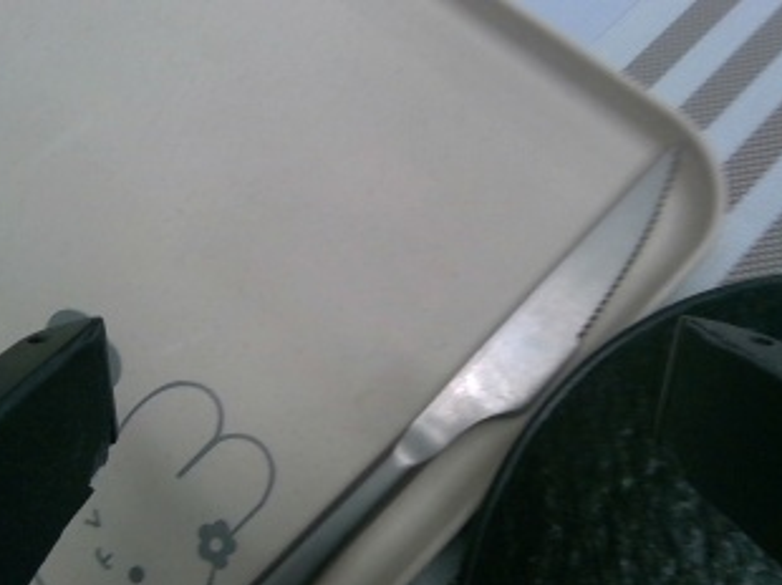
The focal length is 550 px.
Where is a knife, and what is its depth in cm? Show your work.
Location: (523, 354)
Endpoints: (457, 373), (501, 415)
Apparent span = √((501 − 457)² + (415 − 373)²) = 61 px
Real span ≈ 1.7 cm
Depth = focal length × real span ÷ apparent span = 550 × 1.7 ÷ 61 = 15.3 cm
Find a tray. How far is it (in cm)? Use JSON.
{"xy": [291, 182], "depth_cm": 18.6}
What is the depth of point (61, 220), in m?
0.187
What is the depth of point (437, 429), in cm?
15.8
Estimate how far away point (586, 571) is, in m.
0.130
